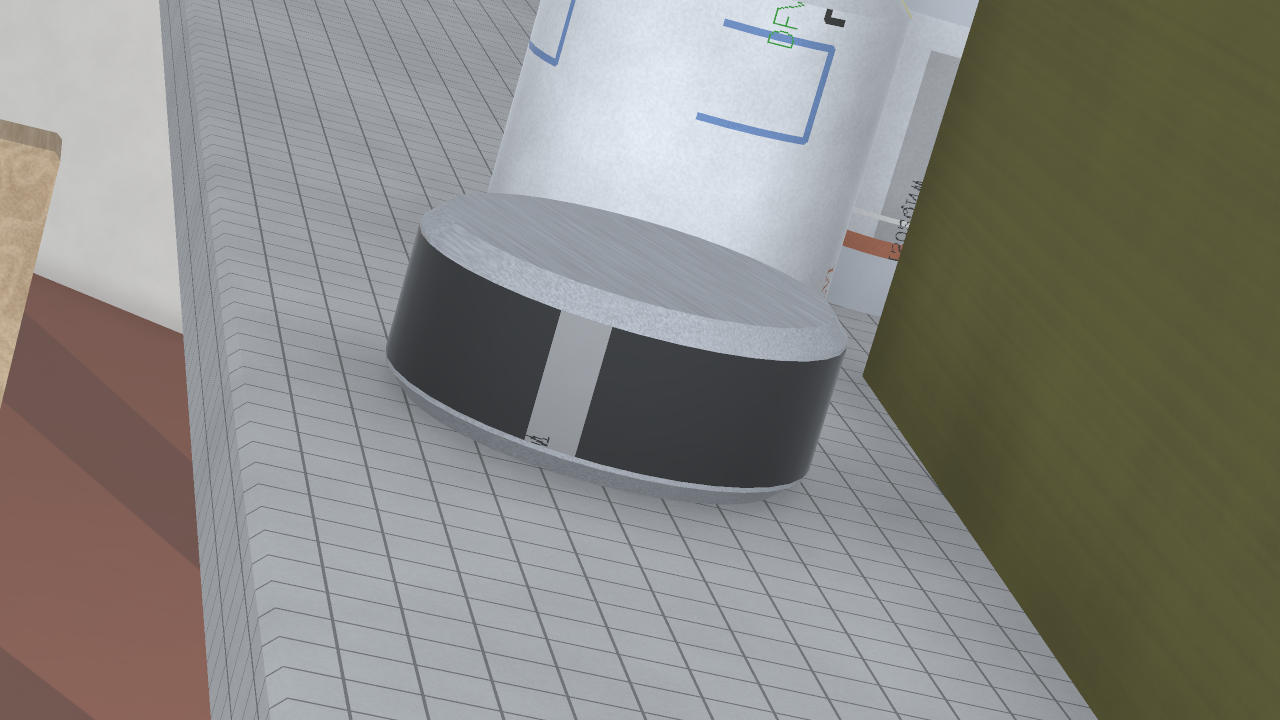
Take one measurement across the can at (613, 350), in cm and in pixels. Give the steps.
Physical size: about 8.3 cm
Edges: (402, 289), (826, 412)
Size in the image = sqrt((826 - 402)^2 + (412 - 289)^2) = 441 px
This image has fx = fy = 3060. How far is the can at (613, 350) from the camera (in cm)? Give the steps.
Distance from the camera = focal length * physical size / size in the image = 3060 * 8.3 / 441 = 57.6 cm
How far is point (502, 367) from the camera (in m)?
0.553
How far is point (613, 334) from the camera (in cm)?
54.6
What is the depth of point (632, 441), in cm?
55.1
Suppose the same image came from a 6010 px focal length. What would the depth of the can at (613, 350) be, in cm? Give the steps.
Distance from the camera = focal length * physical size / size in the image = 6010 * 8.3 / 441 = 113.1 cm
